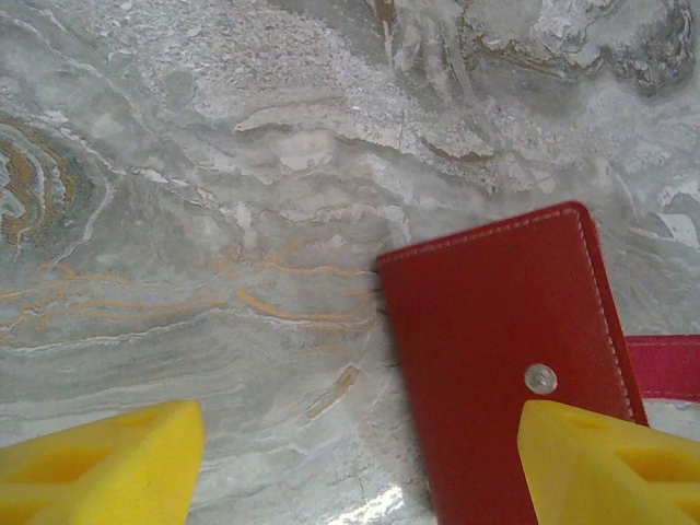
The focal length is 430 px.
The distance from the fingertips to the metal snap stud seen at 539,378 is 7 centimeters.
